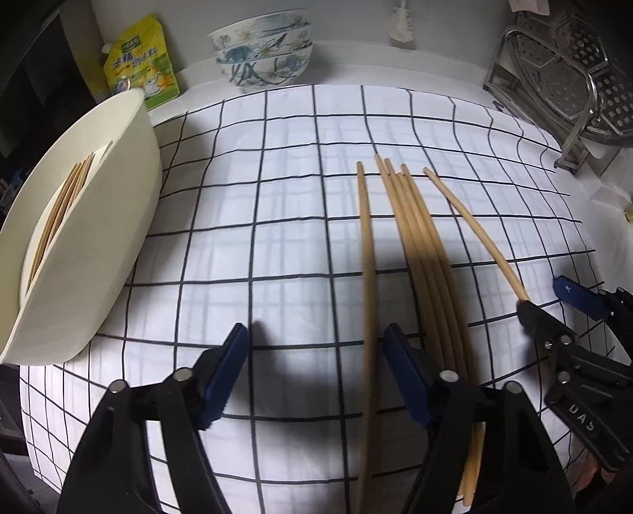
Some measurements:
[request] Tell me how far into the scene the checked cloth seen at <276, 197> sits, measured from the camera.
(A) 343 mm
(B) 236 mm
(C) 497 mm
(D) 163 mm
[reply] (D)
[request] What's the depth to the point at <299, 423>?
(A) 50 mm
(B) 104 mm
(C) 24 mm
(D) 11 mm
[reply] (B)
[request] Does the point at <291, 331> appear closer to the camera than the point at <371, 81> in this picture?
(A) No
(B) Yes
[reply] (B)
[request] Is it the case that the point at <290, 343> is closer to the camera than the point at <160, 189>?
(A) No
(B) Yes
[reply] (B)
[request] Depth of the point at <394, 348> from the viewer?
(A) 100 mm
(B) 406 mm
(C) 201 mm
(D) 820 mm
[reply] (A)
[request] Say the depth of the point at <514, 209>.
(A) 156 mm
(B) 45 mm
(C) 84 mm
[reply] (A)
